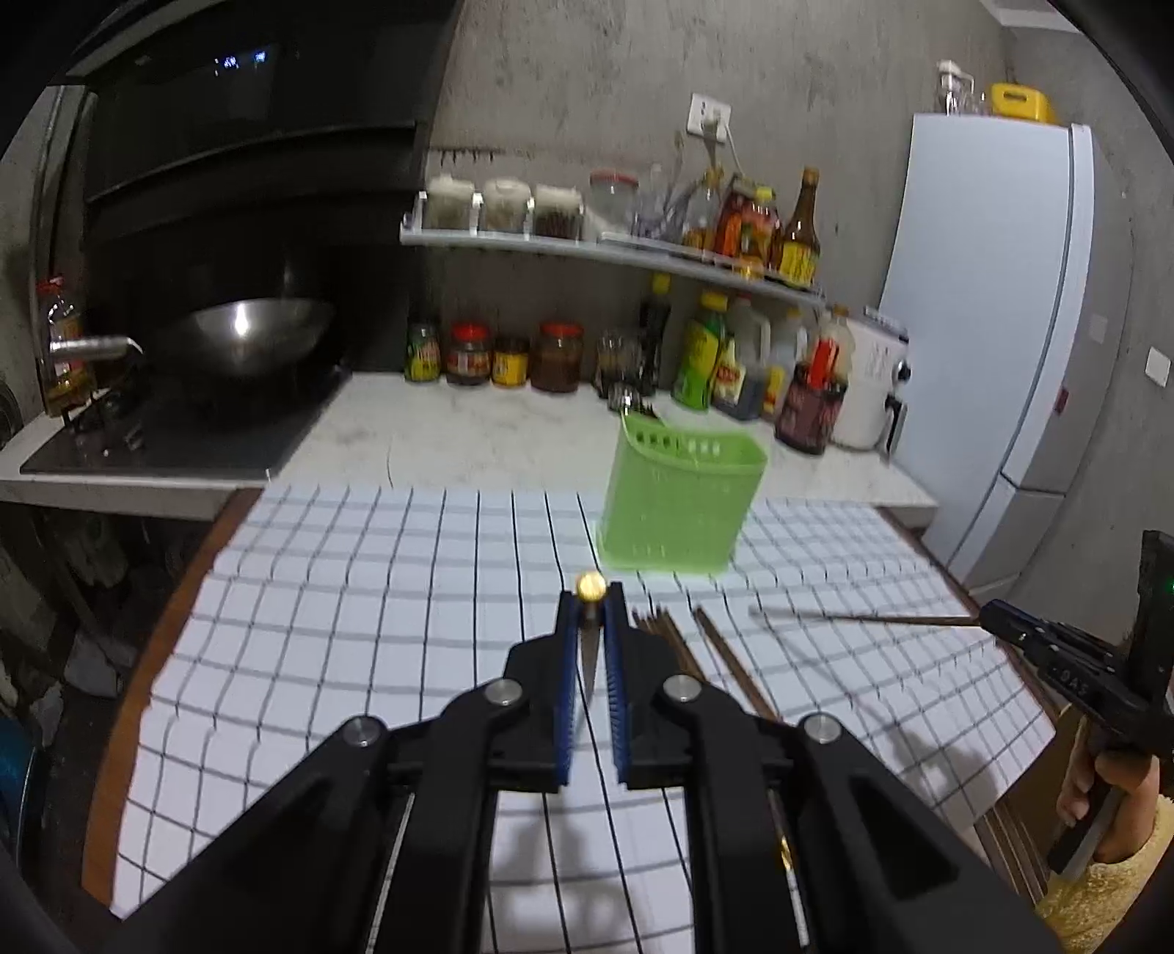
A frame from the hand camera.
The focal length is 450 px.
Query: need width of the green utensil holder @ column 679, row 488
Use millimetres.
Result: About 138mm, judging by the image.
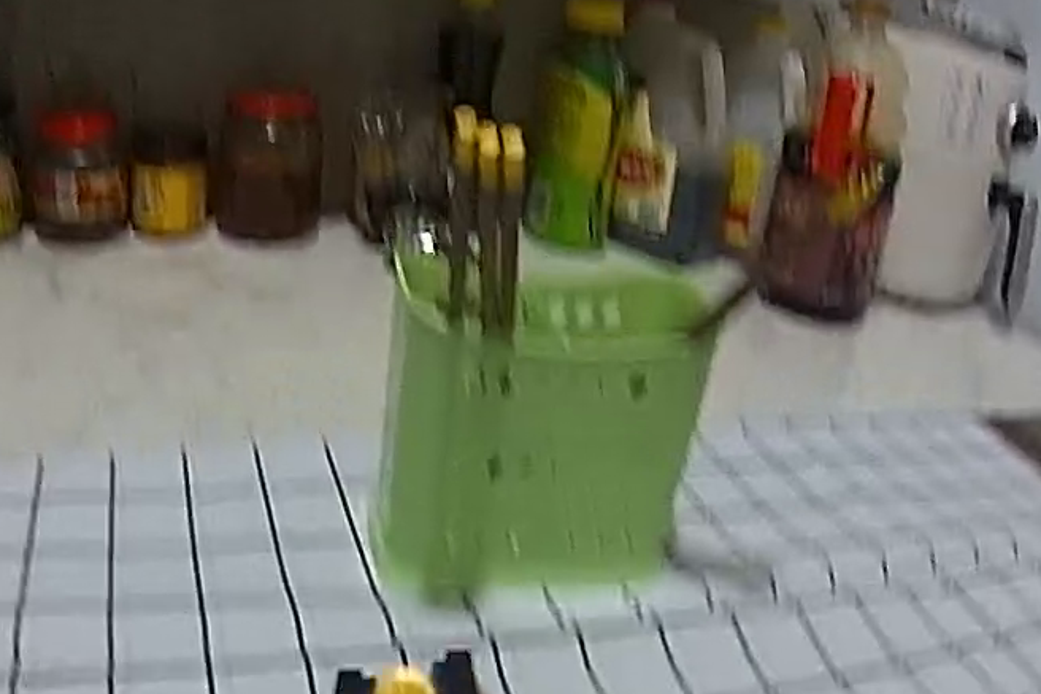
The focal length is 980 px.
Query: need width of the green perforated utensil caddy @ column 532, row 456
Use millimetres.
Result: About 137mm, judging by the image.
